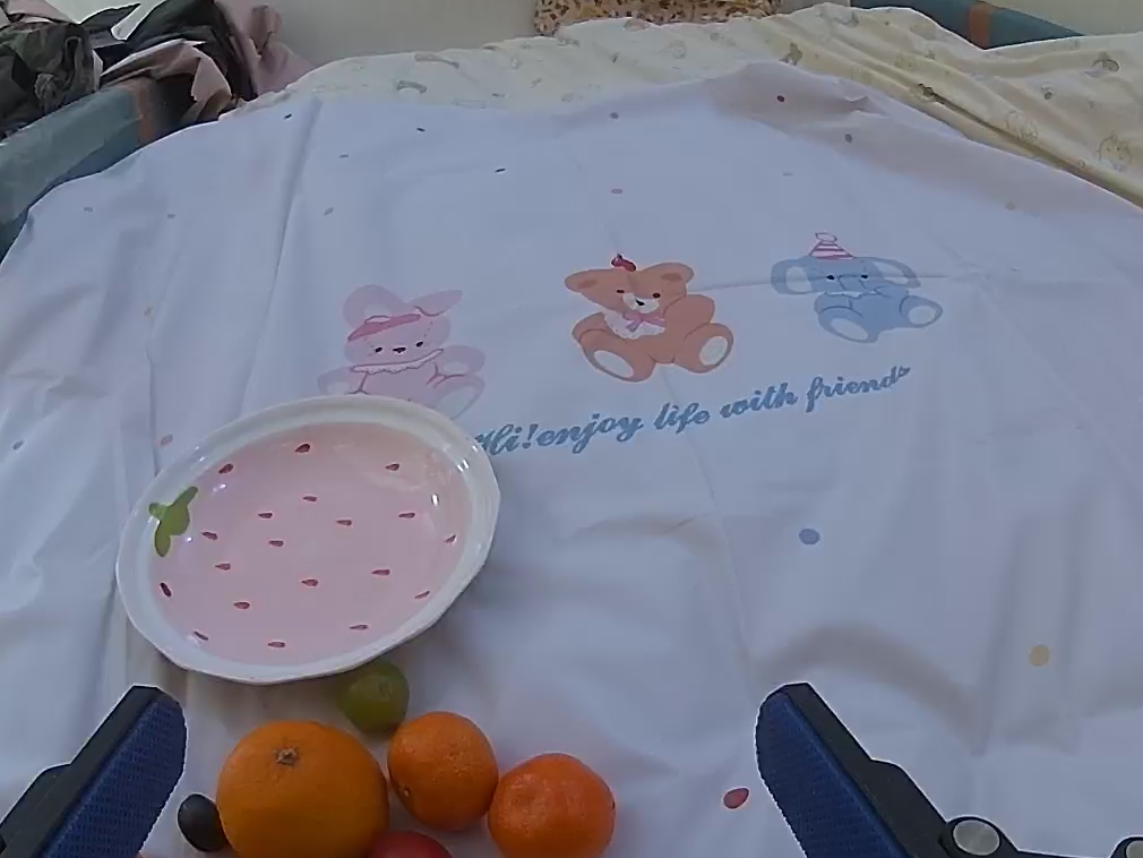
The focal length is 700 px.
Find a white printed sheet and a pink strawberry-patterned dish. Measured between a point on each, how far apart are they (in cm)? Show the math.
White printed sheet: pixel (840, 554), depth ≈ 29.1 cm
Pink strawberry-patterned dish: pixel (465, 464), depth ≈ 36.3 cm
Gap across the image ≈ 17.9 cm
Depth gap = 36.3 - 29.1 = 7.2 cm
Total distance = √(gap across the image² + depth gap²) = √(17.9² + 7.2²) = 19.3 cm
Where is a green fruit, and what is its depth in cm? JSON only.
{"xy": [376, 696], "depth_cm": 27.4}
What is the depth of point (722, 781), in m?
0.233
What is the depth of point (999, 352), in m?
0.354
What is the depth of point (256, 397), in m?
0.447
